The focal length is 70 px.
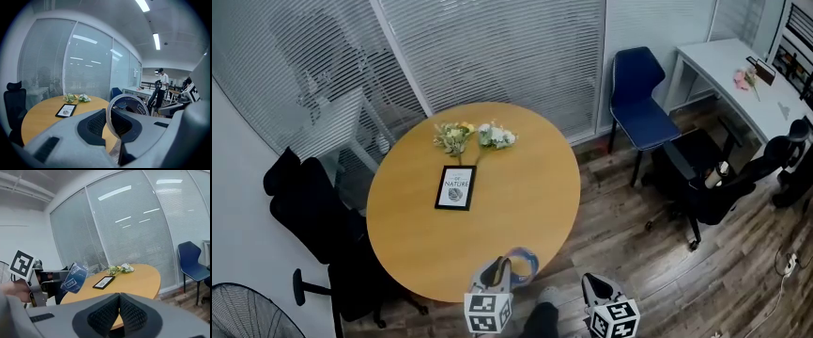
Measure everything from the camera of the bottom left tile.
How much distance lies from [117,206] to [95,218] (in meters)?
0.421

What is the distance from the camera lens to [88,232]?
1.307 m

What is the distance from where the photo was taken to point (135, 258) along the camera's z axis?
1091mm

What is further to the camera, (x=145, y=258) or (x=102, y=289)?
(x=145, y=258)

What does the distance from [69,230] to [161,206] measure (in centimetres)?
170.3

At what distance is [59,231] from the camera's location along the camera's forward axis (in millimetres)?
1548

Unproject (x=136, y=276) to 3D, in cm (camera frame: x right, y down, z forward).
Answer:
(28.6, 20.1, 60.7)

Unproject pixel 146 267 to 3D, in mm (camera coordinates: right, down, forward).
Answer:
(446, 145, 712)

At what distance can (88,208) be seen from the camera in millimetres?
1238

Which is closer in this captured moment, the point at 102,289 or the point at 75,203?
the point at 102,289

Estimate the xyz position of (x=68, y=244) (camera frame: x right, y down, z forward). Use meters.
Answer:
(-0.761, -0.203, 1.501)

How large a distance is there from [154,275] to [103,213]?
1161 mm

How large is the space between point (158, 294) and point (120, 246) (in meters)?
1.130

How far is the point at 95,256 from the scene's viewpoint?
1.326 metres

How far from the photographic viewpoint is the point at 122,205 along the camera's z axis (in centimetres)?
103.6

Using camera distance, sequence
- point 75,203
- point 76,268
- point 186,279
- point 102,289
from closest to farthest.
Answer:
point 76,268 < point 102,289 < point 186,279 < point 75,203

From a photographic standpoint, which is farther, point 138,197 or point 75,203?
point 75,203

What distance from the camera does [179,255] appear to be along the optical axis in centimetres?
73.0

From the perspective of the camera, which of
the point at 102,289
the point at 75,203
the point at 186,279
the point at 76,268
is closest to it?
the point at 76,268

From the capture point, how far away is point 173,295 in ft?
2.612

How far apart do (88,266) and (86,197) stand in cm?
130.3

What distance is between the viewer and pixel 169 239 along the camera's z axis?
0.862m

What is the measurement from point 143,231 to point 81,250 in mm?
1144
